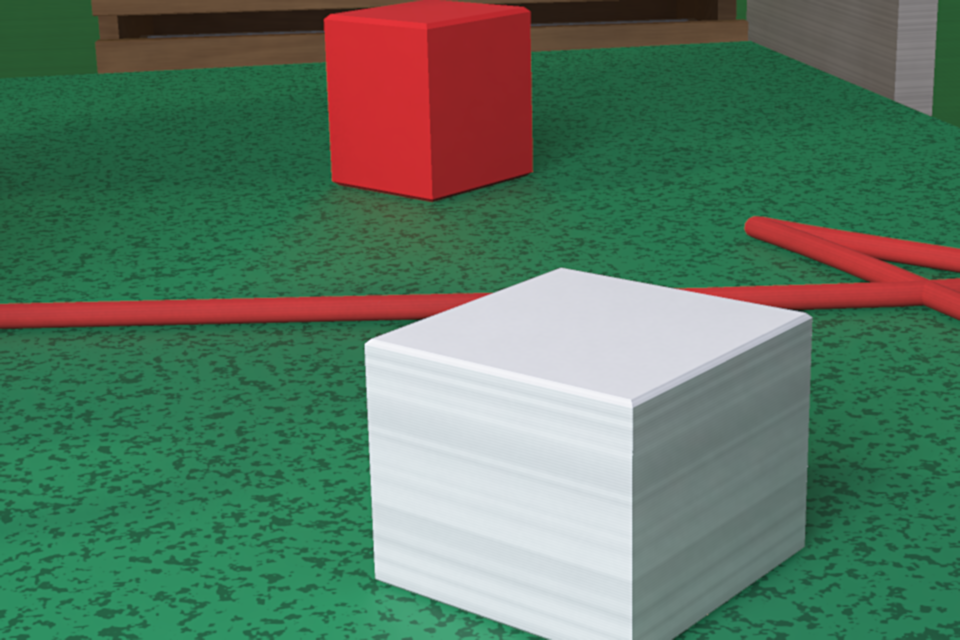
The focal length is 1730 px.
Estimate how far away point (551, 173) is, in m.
0.480
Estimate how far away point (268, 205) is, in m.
0.451
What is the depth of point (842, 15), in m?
1.844
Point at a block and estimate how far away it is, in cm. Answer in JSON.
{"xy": [589, 454], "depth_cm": 20.6}
